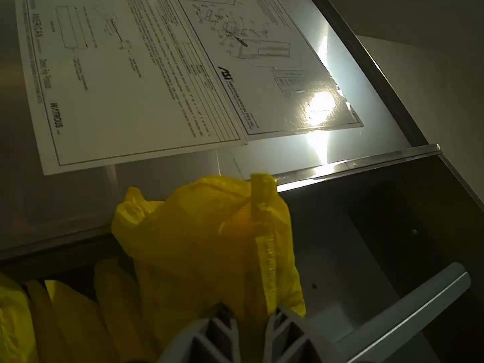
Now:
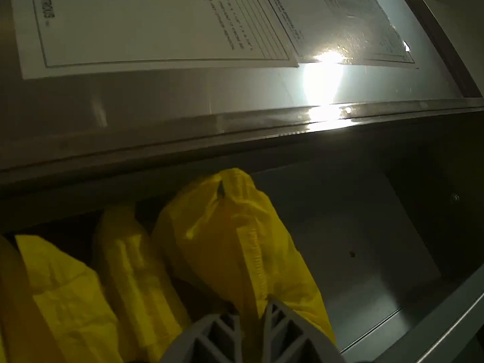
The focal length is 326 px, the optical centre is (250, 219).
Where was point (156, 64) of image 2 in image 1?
[137, 156]
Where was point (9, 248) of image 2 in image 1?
[40, 288]
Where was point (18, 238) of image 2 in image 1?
[46, 282]
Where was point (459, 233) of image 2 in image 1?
[418, 262]
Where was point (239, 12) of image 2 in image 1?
[202, 106]
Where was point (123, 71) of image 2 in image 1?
[114, 164]
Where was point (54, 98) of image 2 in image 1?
[67, 188]
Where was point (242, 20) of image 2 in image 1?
[203, 112]
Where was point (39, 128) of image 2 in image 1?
[57, 209]
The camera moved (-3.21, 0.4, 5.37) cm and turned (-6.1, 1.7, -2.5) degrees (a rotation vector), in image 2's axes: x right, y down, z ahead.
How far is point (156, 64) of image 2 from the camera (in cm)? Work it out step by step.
In image 1: (137, 156)
Lens distortion: too large to triangulate
Depth by eye ≈ 13.3 cm
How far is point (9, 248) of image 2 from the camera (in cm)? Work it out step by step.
In image 1: (40, 288)
Lens distortion: too large to triangulate
Depth by eye ≈ 8.6 cm
